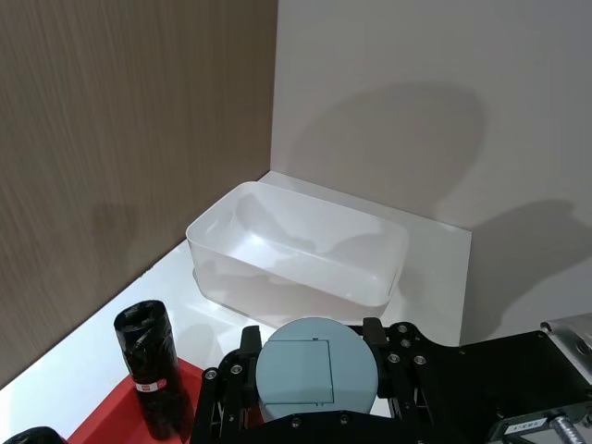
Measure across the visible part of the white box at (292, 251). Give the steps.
True size: about 22.0 cm
Opposite edges: (271, 325), (309, 197)
Size in the image = sqrt((309 - 271)^2 + (325 - 197)^2) = 134 px
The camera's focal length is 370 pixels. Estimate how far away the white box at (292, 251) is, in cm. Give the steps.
Depth = focal length * true size / size in the image = 370 * 22.0 / 134 = 60.7 cm
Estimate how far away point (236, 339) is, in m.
0.514
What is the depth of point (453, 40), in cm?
63.5
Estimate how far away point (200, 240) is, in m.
0.556
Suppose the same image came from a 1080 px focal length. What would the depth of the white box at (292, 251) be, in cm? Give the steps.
Depth = focal length * true size / size in the image = 1080 * 22.0 / 134 = 177.3 cm
